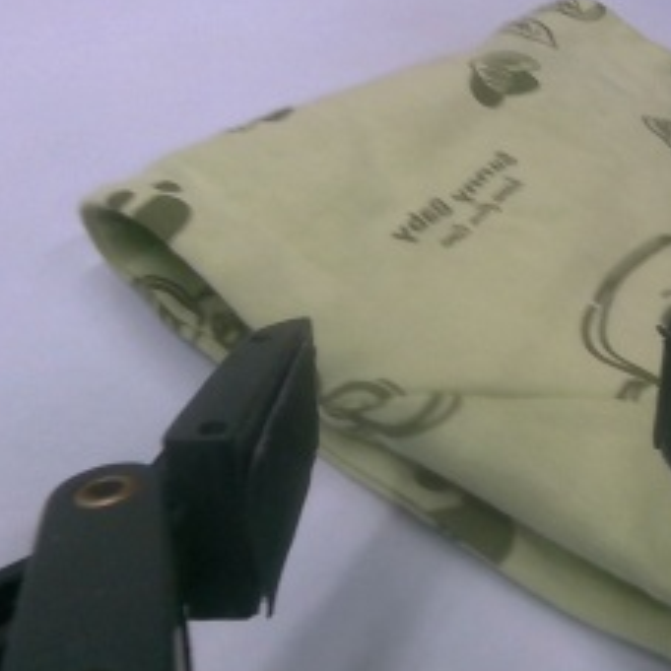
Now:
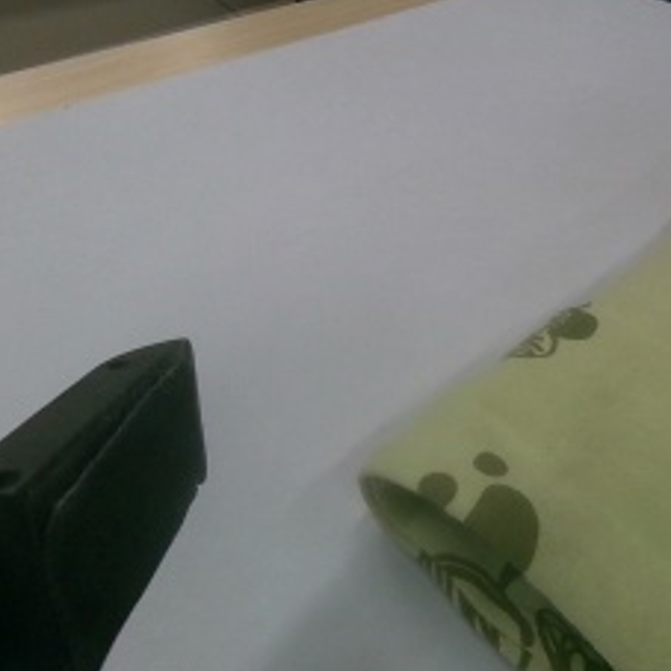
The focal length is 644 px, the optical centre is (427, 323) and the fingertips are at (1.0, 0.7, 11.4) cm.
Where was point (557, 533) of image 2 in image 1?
[207, 225]
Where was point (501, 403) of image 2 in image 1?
[194, 156]
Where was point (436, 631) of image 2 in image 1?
[138, 328]
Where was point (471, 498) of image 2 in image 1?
[142, 201]
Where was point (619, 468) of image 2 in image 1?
[274, 194]
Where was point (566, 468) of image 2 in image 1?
[230, 193]
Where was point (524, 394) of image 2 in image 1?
[215, 152]
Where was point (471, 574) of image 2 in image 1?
[168, 286]
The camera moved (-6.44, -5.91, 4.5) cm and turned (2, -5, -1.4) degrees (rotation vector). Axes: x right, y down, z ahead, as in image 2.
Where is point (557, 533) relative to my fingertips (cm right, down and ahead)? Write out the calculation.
Same point in image 1: (207, 225)
Lens distortion: small
Without the rotation = (207, 225) rotated by (-2, 5, 1.4) degrees = (271, 246)
Disparity in y = 246 - 533 = -287 px
Pixels from centre = 246 - 323 = -77 px
Depth = (focal length * move down - pixels from centre * move ahead) / disparity = (644 * (-5.91) - (-77) * 4.5) / (-287) = (-3806.04 - (-346.5)) / (-287) = -3459.54 / (-287) = 12.1 cm
Right of the camera = (x - centre x) * depth / focal length = (557 - 427) * 12.1 / 644 = 2.4 cm
Down from the camera = (y - centre y) * depth / focal length = (533 - 323) * 12.1 / 644 = 3.9 cm
Offset = (right, down, depth) - fingertips = (2.4, 3.9, 12.1) - (1.0, 0.7, 11.4) = (1.4, 3.2, 0.7) cm
Would closing now pinch that exact spot? no
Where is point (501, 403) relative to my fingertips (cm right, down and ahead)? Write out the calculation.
Same point in image 1: (194, 156)
Lens distortion: small
Without the rotation = (194, 156) rotated by (-2, 5, 1.4) degrees = (261, 179)
Disparity in x = 261 - 501 = -240 px
Pixels from centre = 261 - 427 = -166 px
Depth = (focal length * move right - pixels from centre * move ahead) / disparity = (644 * (-6.44) - (-166) * 4.5) / (-240) = (-4147.36 - (-747)) / (-240) = -3400.36 / (-240) = 14.2 cm
Right of the camera = (x - centre x) * depth / focal length = (501 - 427) * 14.2 / 644 = 1.6 cm
Down from the camera = (y - centre y) * depth / focal length = (403 - 323) * 14.2 / 644 = 1.8 cm
Offset = (right, down, depth) - fingertips = (1.6, 1.8, 14.2) - (1.0, 0.7, 11.4) = (0.6, 1.1, 2.8) cm
Would closing now pinch that exact spot? no
